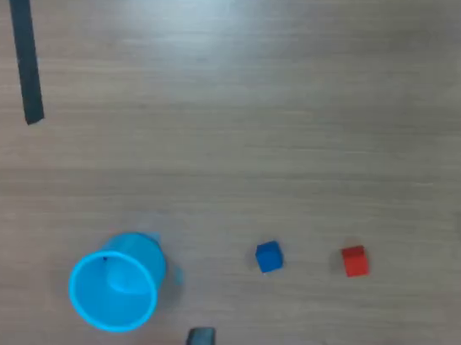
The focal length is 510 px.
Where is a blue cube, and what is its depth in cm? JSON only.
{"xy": [269, 255], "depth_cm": 59.8}
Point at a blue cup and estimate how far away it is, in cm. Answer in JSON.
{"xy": [115, 282], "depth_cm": 64.6}
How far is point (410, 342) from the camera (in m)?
0.641
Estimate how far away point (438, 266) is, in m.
0.611
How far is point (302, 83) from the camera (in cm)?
56.7
